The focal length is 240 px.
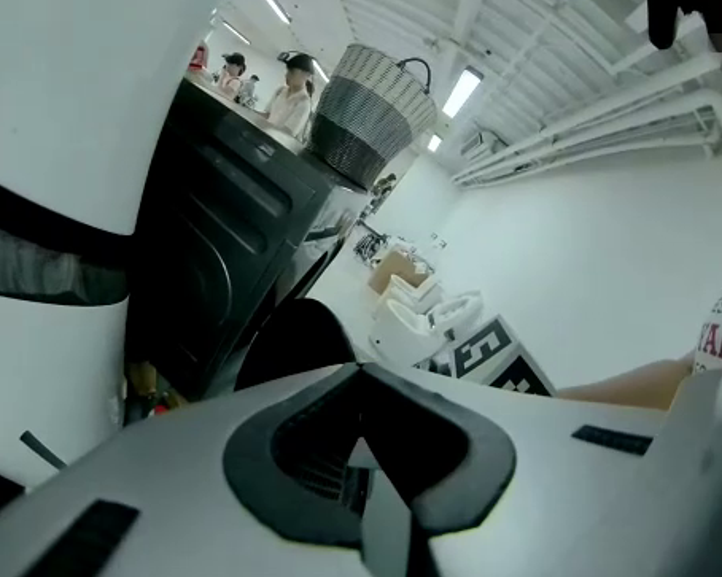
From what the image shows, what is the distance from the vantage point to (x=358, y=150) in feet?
2.311

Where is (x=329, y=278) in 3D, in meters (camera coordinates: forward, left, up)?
(2.891, 0.374, 0.111)

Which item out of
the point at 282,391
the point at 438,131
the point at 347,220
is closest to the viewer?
the point at 282,391

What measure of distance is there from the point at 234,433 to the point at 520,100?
123.97 inches

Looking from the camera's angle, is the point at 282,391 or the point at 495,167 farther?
the point at 495,167

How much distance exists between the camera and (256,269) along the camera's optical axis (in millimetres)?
453

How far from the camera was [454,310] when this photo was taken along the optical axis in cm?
219.0

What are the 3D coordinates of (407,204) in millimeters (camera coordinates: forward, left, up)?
(4802, -1005, 1761)

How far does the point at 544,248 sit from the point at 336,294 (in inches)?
81.82

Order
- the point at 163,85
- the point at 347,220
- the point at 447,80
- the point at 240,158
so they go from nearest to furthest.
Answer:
the point at 163,85
the point at 240,158
the point at 347,220
the point at 447,80

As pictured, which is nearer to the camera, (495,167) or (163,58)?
(163,58)

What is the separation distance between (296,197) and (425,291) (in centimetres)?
262.0

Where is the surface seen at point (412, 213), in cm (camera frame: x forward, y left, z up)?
(483.0, -110.3, 155.7)

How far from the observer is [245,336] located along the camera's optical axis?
21.78 inches

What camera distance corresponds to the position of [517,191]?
2713 mm

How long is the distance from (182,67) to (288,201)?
27.4 cm

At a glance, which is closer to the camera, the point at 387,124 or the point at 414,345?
the point at 387,124

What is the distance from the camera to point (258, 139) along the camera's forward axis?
0.361m

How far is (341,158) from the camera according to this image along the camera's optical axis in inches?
27.90

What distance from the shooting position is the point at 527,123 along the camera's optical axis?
206.4cm

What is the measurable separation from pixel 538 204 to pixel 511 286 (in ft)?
3.527

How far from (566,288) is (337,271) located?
8.370ft

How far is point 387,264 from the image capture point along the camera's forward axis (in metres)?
3.264
